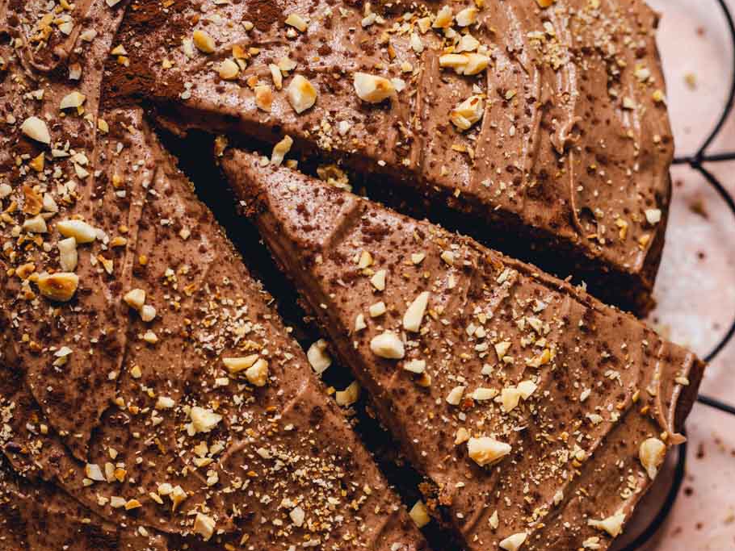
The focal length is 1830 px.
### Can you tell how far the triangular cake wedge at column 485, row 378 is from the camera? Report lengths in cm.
37.5 cm.

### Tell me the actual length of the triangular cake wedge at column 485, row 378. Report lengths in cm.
11.0 cm.

